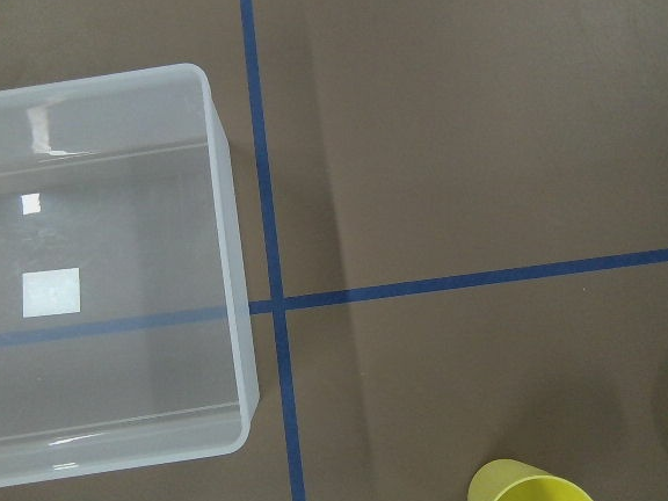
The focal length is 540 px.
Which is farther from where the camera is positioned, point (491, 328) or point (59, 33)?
point (59, 33)

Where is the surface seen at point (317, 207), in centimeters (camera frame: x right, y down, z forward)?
(-1.4, -3.5, 43.7)

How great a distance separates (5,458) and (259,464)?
17.9 centimetres

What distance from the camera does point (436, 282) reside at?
427 mm

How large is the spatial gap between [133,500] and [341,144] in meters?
0.32

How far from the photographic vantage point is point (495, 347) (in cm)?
41.9

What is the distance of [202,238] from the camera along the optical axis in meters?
0.43

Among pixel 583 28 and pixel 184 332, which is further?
pixel 583 28

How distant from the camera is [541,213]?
0.43m

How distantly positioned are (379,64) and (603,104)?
18.9 cm

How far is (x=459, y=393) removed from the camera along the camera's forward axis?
1.360 feet

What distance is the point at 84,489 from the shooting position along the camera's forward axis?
0.41 m

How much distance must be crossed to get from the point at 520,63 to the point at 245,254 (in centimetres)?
27.9

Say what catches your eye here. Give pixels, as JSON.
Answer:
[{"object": "clear box", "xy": [239, 318]}]

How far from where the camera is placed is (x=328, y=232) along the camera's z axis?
434 mm

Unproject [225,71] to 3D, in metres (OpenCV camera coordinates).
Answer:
(-0.091, -0.150, 0.454)

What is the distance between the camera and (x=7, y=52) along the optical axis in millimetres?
460

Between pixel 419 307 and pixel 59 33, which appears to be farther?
pixel 59 33
